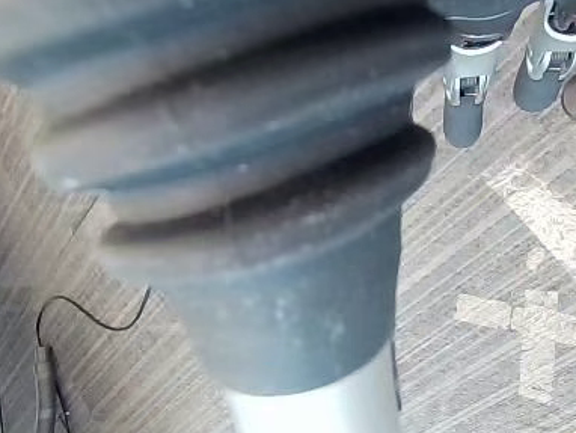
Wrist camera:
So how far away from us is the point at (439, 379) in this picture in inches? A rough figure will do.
Roughly 25in
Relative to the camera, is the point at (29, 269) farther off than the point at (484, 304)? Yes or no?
Yes
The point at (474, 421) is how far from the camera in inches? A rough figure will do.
Roughly 24in
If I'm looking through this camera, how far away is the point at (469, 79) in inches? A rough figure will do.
Roughly 7in
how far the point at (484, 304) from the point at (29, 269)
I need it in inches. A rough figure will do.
Roughly 37in
